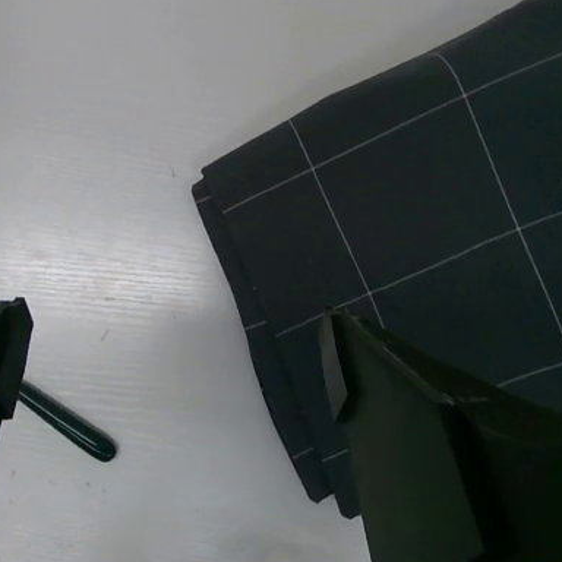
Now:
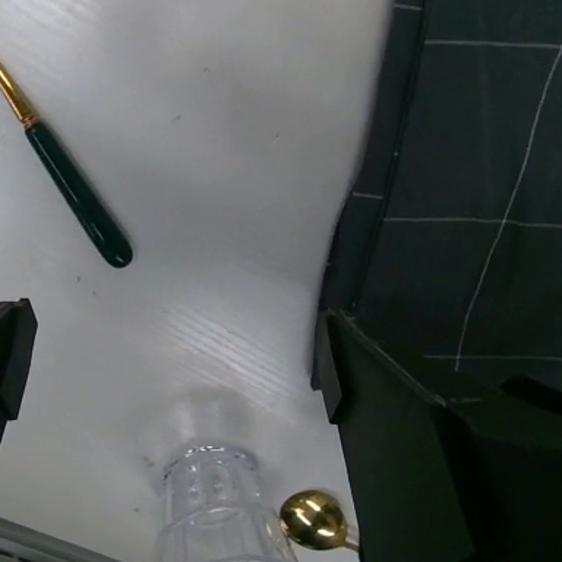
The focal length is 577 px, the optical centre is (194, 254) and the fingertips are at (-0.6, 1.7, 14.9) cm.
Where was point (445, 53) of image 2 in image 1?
[239, 213]
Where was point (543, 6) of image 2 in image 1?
[280, 155]
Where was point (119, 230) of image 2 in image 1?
[100, 434]
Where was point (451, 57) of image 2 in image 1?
[245, 213]
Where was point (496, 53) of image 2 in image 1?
[271, 195]
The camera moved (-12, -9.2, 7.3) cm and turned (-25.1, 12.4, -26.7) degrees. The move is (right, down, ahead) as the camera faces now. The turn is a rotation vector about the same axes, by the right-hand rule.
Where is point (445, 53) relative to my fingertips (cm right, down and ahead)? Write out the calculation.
In image 1: (239, 213)
Lens distortion: small
Corrected for the turn = (239, 213) rotated by (25.1, -12.4, 26.7) degrees = (194, -60)
Parallax in x = 194 − 445 = -251 px
Pixels from centre = 194 − 194 = 0 px
Depth = (focal length × move right − pixels from centre × move ahead) / parallax = (577 × (-12) − 0 × 7.3) / (-251) = (-6924 − 0) / (-251) = -6924 / (-251) = 27.6 cm
Right of the camera = (x − centre x) × depth / focal length = (445 − 194) × 27.6 / 577 = 12.0 cm
Down from the camera = (y − centre y) × depth / focal length = (53 − 254) × 27.6 / 577 = -9.6 cm
Offset = (right, down, depth) − fingertips = (12.0, -9.6, 27.6) − (-0.6, 1.7, 14.9) = (12.6, -11.3, 12.7) cm
If I closed now, would that point be between the fingertips? no
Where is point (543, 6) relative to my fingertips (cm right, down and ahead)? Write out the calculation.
In image 1: (280, 155)
Lens distortion: small
Corrected for the turn = (280, 155) rotated by (25.1, -12.4, 26.7) degrees = (267, -101)
Parallax in x = 267 − 543 = -276 px
Pixels from centre = 267 − 194 = 73 px
Depth = (focal length × move right − pixels from centre × move ahead) / parallax = (577 × (-12) − 73 × 7.3) / (-276) = (-6924 − 532.9) / (-276) = -7456.9 / (-276) = 27.0 cm
Right of the camera ≈ 16.6 cm
Down from the camera ≈ -11.8 cm
Offset = (right, down, depth) − fingertips = (16.6, -11.8, 27.0) − (-0.6, 1.7, 14.9) = (17.2, -13.5, 12.1) cm
If I closed now, would that point be between the fingertips? no
